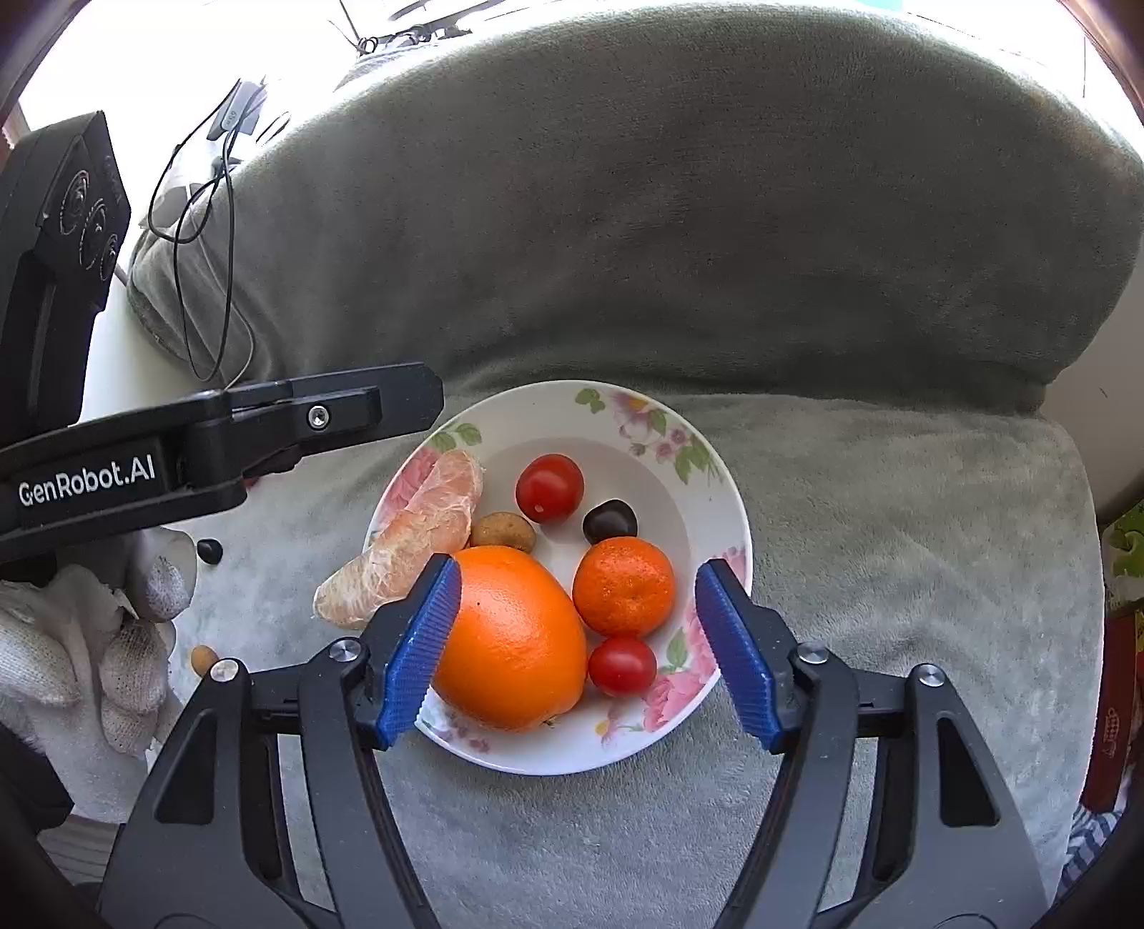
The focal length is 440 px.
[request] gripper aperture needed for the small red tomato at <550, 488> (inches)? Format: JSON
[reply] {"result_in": 1.2}
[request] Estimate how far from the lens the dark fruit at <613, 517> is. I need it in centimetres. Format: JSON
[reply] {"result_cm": 18.7}
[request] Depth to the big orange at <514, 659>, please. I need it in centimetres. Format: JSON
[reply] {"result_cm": 12.9}
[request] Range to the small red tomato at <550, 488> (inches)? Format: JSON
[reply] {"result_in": 7.5}
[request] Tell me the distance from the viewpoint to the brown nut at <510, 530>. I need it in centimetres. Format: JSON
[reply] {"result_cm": 18.9}
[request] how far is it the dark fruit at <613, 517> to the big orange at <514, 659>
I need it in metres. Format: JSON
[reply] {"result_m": 0.078}
